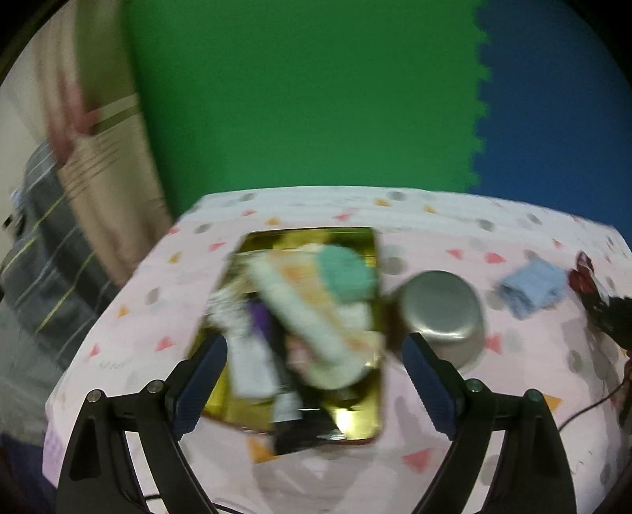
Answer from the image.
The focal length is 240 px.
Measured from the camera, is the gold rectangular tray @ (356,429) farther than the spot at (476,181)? no
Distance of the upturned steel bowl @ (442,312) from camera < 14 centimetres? no
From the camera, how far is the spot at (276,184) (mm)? Depth: 516 millimetres.
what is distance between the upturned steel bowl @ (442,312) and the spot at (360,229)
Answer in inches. 5.6 inches or so.
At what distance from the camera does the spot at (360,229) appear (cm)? It's about 29.3 centimetres away.
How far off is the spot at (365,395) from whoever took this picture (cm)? Approximately 15.5 centimetres.
